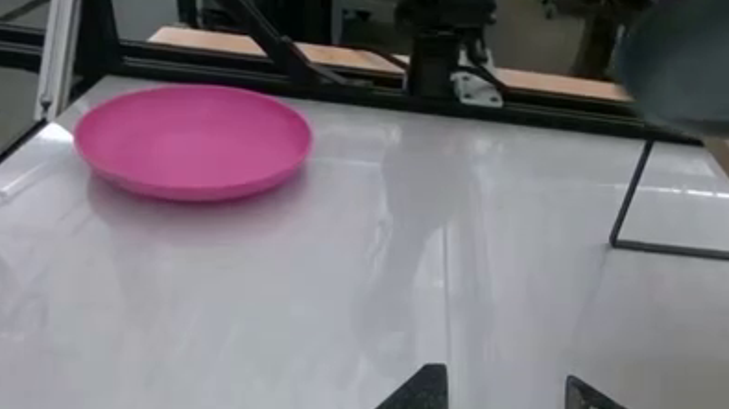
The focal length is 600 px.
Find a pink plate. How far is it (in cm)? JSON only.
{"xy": [189, 142], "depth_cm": 54.2}
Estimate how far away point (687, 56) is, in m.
0.284
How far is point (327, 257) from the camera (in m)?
0.453
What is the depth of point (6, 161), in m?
0.487
